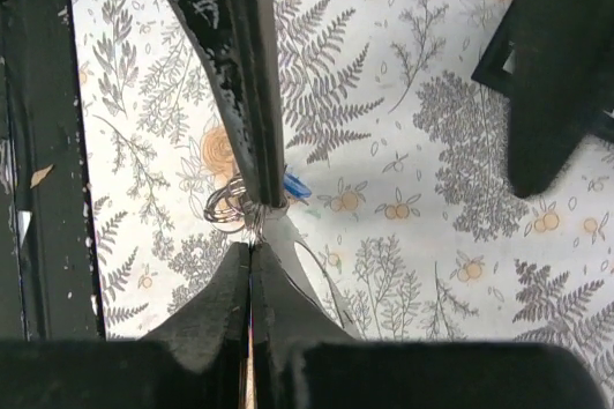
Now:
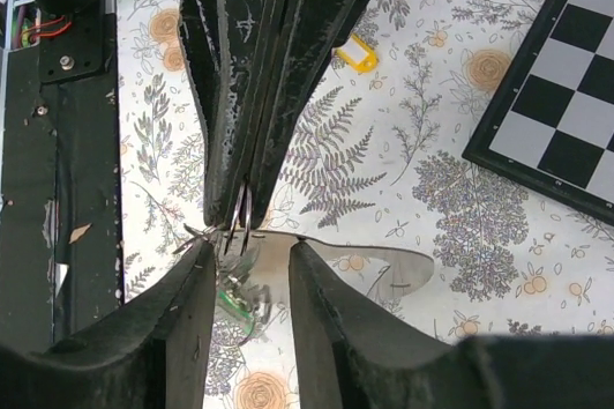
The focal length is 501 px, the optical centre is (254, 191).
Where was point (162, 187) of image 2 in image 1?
[129, 121]
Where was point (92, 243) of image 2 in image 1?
[56, 186]
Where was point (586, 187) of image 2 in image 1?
[613, 111]
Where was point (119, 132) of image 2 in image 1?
[77, 57]
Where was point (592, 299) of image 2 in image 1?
[608, 236]
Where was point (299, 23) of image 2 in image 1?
moved
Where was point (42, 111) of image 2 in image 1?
out of view
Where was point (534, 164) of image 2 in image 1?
hidden
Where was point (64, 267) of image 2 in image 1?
[26, 215]
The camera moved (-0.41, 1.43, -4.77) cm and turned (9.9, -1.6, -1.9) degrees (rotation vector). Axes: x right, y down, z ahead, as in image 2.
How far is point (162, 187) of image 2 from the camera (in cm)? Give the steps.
Same point in image 1: (129, 121)
Lens distortion: small
Corrected for the turn = (129, 121) rotated by (-9.9, 1.6, 1.9) degrees = (146, 204)
Shift in y = 204 - 187 = 17 px
Pixels from centre = 204 - 191 = 13 px
Depth = (focal length × move down - pixels from centre × move ahead) / shift = (501 × 1.43 - 13 × (-4.77)) / 17 = (716.43 - (-62.01)) / 17 = 778.44 / 17 = 45.8 cm
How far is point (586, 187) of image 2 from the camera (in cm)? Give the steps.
Same point in image 1: (613, 111)
Lens distortion: small
Corrected for the turn = (613, 111) rotated by (-9.9, 1.6, 1.9) degrees = (632, 210)
Shift in x = 632 - 586 = 46 px
Pixels from centre = 632 - 254 = 378 px
Depth = (focal length × move right - pixels from centre × move ahead) / shift = (501 × (-0.41) - 378 × (-4.77)) / 46 = (-205.41 - (-1803.06)) / 46 = 1597.65 / 46 = 34.7 cm
